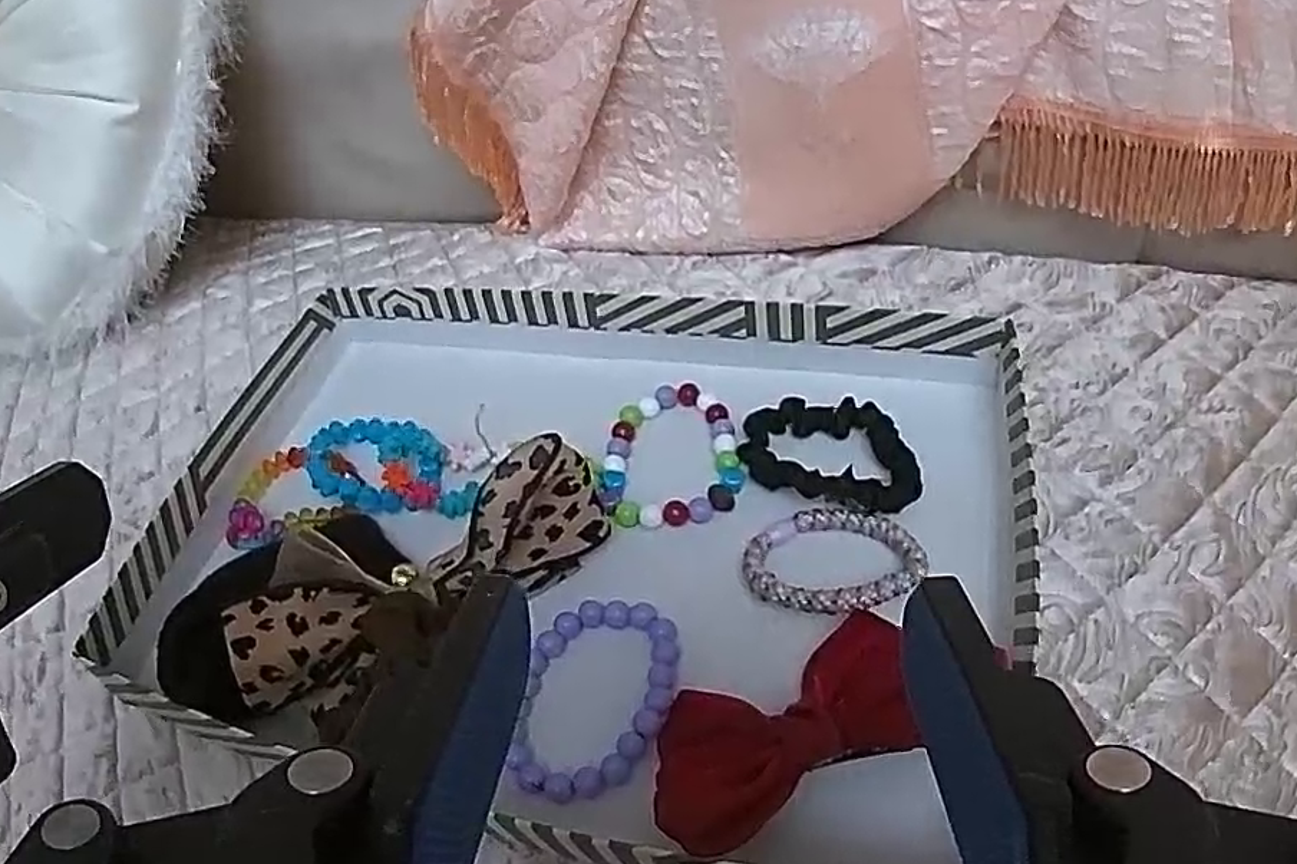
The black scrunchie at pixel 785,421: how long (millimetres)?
70 mm

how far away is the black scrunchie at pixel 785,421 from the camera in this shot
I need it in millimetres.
356 mm

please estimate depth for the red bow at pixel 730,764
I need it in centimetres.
23.9 cm

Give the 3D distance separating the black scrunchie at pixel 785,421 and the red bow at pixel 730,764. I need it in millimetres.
152 mm

